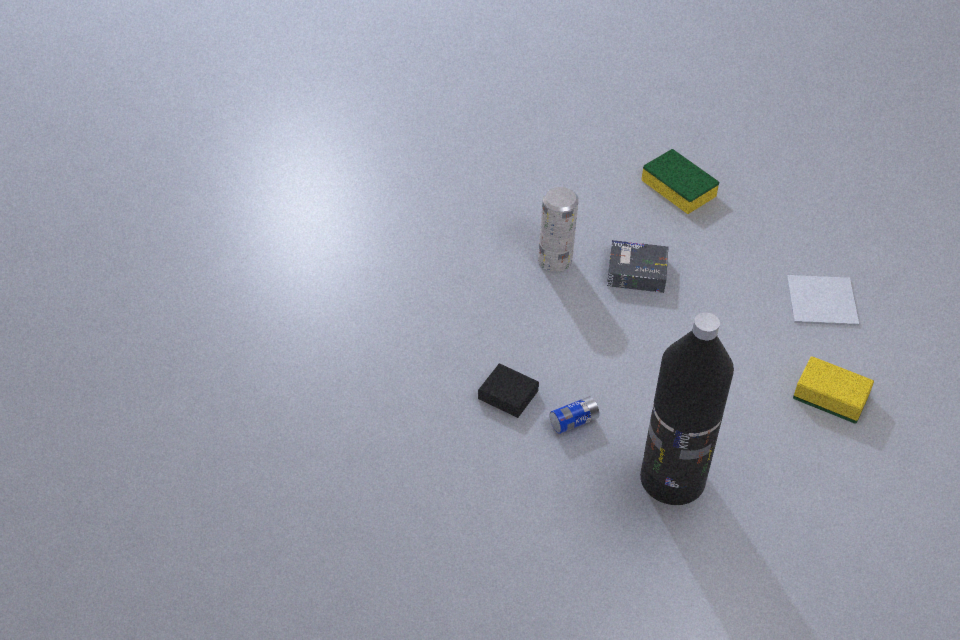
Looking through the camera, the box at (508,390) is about 1.89 m away.
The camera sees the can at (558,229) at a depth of 2.01 m.
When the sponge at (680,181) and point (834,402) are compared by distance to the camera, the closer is point (834,402).
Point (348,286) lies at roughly 2.05 m from the camera.
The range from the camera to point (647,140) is 2.30 m.
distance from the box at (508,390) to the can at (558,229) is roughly 0.27 m
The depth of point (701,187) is 2.17 m.
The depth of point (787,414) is 1.90 m.
